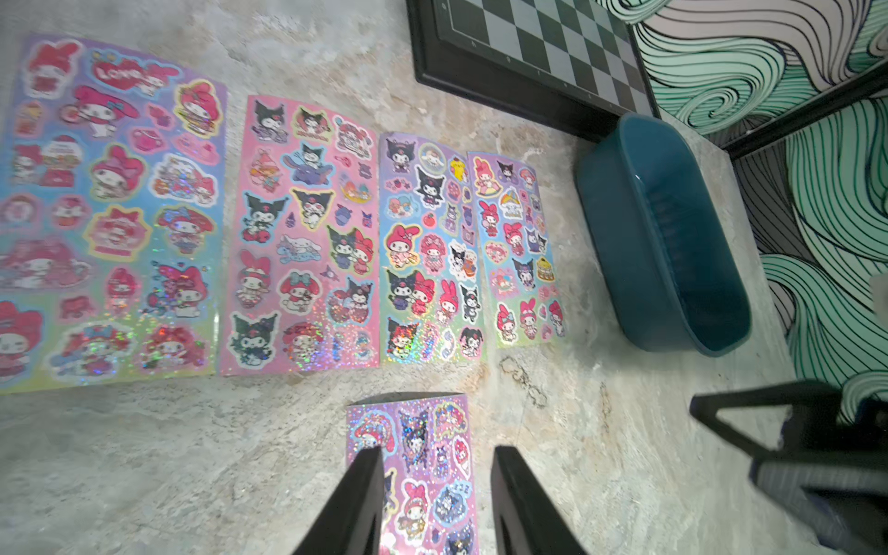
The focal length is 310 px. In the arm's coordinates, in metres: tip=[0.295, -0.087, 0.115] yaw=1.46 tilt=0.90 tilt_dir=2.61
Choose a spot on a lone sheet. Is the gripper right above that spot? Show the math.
Lone sheet: pixel (423, 433)
Where the gripper would land: (353, 428)
Gap right in the image: about 0.046 m
Gap up in the image: about -0.004 m
Image right, in the arm's axes = (cos(yaw), sin(yaw)) = (cos(1.46), sin(1.46)) = (0.111, 0.994)
Image up, in the arm's axes = (-sin(yaw), cos(yaw)) = (-0.994, 0.111)
Move = gap right * image right + gap up * image up = 0.046 * (0.111, 0.994) + (-0.004) * (-0.994, 0.111) = (0.009, 0.045) m
Target = tip + move = (0.295, -0.087) + (0.009, 0.045) = (0.304, -0.042) m
Distance to move = sqrt(0.009^2 + 0.045^2) = 0.046 m
Lined up (within 0.02 m)? 0.046 >= 0.02, so no
